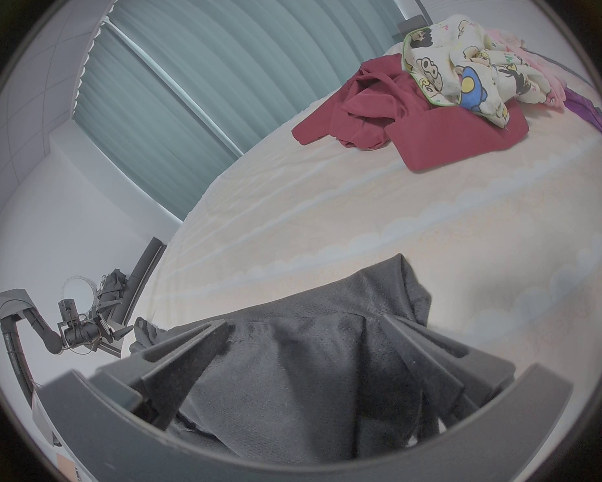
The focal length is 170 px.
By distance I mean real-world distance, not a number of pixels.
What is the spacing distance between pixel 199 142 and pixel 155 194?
3.726 feet

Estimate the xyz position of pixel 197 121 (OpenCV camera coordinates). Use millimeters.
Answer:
(-957, -1105, 1183)

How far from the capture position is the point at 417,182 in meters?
0.118

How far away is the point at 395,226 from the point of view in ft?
0.364

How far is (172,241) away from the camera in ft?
2.713

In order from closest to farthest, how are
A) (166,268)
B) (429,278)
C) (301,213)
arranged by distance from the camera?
(429,278), (301,213), (166,268)

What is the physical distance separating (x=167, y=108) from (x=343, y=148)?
6.247 ft

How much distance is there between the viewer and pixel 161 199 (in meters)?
1.862

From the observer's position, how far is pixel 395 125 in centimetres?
11.3

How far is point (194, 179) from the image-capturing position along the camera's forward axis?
1676mm

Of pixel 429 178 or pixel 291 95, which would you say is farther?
pixel 291 95

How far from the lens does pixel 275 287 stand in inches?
5.75

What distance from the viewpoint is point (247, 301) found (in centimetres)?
15.7

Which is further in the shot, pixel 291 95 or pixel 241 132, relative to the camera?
pixel 241 132

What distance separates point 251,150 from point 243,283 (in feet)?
3.432

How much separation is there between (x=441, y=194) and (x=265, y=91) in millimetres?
1514

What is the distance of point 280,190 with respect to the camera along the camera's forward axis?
26.4 cm

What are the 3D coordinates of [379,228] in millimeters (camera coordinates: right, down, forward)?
(59, -9, 118)

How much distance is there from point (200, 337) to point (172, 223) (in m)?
2.720

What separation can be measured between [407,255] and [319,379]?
89 mm

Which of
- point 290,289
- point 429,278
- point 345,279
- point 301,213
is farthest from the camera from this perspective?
point 301,213

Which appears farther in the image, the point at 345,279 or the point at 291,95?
the point at 291,95

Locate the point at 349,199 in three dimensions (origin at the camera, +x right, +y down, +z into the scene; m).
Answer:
(0.047, -0.040, 0.156)
